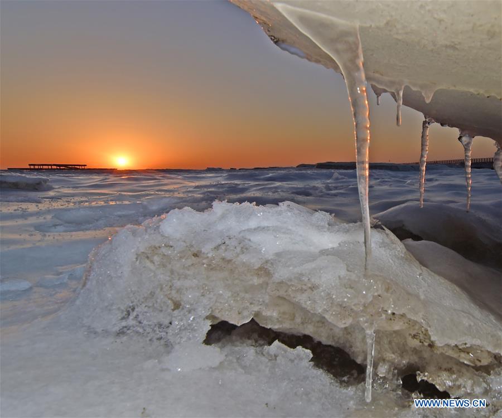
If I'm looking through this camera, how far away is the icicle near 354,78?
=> Approx. 52.9 centimeters
